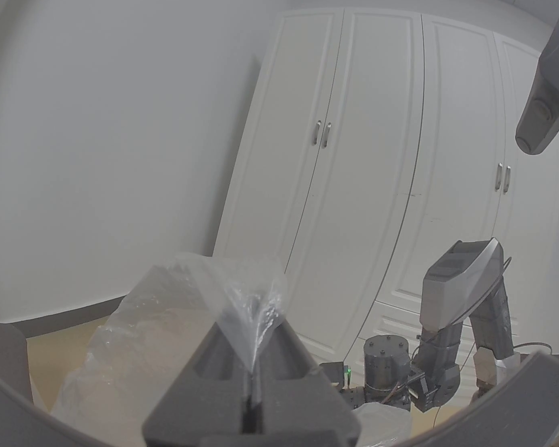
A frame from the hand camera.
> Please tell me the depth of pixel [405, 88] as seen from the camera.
Roughly 27.5 inches.
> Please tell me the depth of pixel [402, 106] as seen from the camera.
Roughly 28.2 inches.
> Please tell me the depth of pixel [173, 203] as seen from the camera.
Roughly 37.7 inches.
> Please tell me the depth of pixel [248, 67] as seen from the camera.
Roughly 42.9 inches.
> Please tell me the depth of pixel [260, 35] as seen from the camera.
Roughly 41.3 inches.
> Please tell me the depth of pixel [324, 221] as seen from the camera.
Roughly 34.4 inches.
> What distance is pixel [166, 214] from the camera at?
The depth is 36.9 inches.
